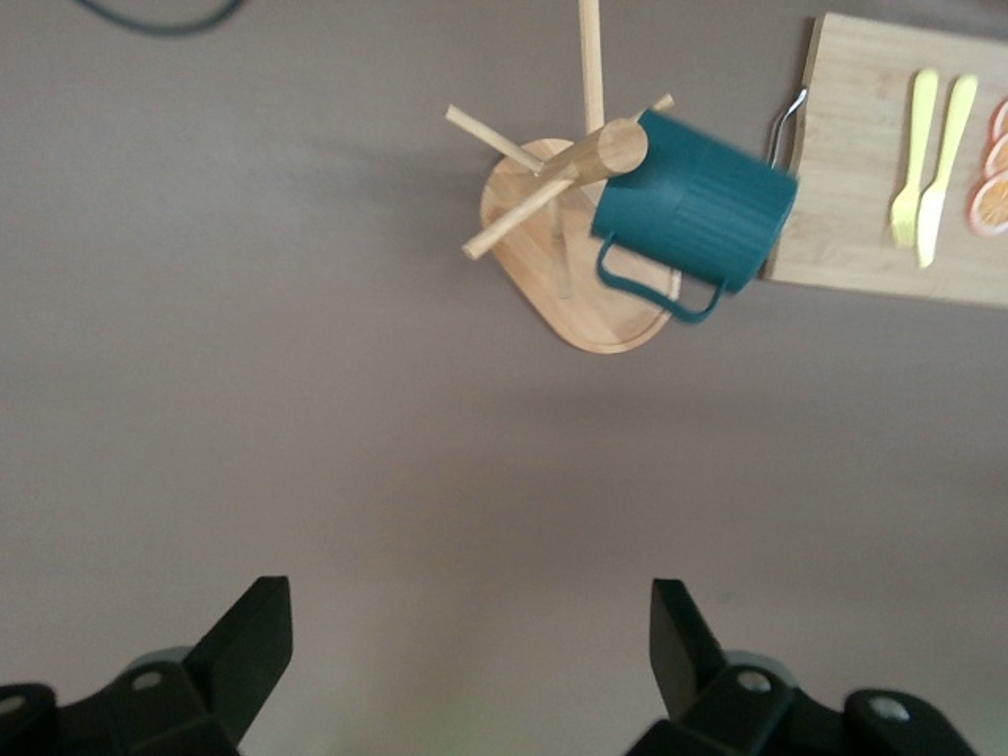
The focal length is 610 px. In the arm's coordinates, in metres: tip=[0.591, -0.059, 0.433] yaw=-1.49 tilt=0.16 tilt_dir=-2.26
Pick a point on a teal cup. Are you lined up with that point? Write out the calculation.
Teal cup: pixel (701, 208)
Spot straight below the gripper: (445, 361)
Error right in the picture: about 0.136 m
Error up in the picture: about 0.119 m
Picture right, in the arm's axes = (cos(yaw), sin(yaw)) = (cos(-1.49), sin(-1.49)) = (0.081, -0.997)
Picture up, in the arm's axes = (-sin(yaw), cos(yaw)) = (0.997, 0.081)
Move = error right * picture right + error up * picture up = 0.136 * (0.081, -0.997) + 0.119 * (0.997, 0.081) = (0.130, -0.126) m
Target = tip + move = (0.591, -0.059) + (0.130, -0.126) = (0.721, -0.185) m
Distance to move = sqrt(0.130^2 + (-0.126)^2) = 0.181 m
Lined up (within 0.02 m)? 0.181 >= 0.02, so no
